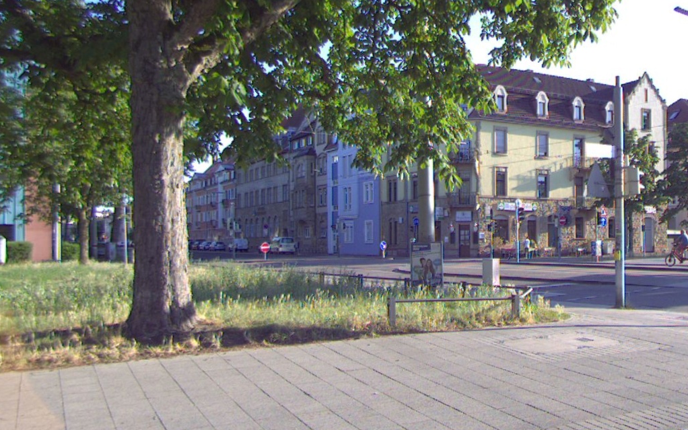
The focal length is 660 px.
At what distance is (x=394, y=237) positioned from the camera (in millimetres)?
63118

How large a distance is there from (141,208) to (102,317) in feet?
5.03

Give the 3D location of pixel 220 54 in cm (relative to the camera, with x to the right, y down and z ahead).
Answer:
(-156, -201, 910)

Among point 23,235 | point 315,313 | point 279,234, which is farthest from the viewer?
point 279,234

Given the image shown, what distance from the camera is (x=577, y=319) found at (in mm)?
9416

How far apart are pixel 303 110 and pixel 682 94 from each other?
73615 millimetres

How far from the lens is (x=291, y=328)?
8394mm

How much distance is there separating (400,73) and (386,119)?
82cm

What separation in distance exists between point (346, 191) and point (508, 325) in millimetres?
64194

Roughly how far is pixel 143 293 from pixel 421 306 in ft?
13.7

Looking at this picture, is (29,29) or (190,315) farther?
(29,29)

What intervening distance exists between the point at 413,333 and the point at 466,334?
674 mm

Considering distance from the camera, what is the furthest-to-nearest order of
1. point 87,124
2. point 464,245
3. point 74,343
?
point 464,245
point 87,124
point 74,343

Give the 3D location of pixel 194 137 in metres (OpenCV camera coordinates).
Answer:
(-2.64, -1.35, 12.79)

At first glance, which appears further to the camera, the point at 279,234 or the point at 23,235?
the point at 279,234

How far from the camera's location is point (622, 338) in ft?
25.9

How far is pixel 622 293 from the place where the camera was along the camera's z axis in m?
15.6

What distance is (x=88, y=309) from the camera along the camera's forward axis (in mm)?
10197

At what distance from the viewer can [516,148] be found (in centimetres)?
5620

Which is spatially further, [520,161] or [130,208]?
[520,161]

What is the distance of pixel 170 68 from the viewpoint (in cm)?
821

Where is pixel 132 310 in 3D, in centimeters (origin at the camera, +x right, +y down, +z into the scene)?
(-236, 105, 813)

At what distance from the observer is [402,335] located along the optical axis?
832cm
